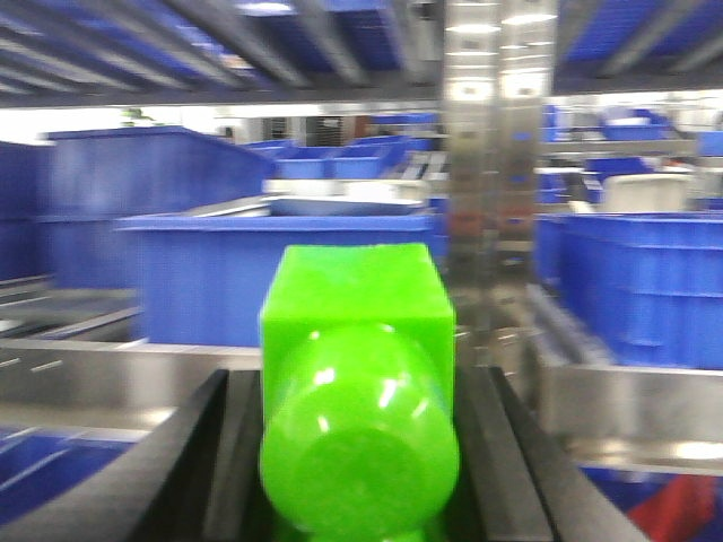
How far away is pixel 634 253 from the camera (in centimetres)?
62.1

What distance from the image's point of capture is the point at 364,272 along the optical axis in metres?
0.110

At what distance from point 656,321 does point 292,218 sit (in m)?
0.416

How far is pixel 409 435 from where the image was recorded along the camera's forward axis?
3.15 inches

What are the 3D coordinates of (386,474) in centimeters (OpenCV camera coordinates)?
(0.6, 3.3, 8.1)

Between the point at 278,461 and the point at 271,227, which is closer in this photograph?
the point at 278,461

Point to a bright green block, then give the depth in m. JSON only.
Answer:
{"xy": [359, 384], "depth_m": 0.080}

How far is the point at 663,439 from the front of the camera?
1.726ft

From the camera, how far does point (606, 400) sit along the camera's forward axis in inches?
21.94

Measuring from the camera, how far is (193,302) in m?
0.690

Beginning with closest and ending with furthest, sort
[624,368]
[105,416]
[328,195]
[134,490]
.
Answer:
[134,490]
[624,368]
[105,416]
[328,195]

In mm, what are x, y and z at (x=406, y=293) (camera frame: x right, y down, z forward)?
(11, 8, 100)

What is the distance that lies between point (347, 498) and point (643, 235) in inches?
24.38

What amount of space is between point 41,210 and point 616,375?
987mm

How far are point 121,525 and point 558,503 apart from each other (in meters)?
0.055

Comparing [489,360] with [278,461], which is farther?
[489,360]

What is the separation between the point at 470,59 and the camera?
0.644m

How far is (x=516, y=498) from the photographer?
3.00 inches
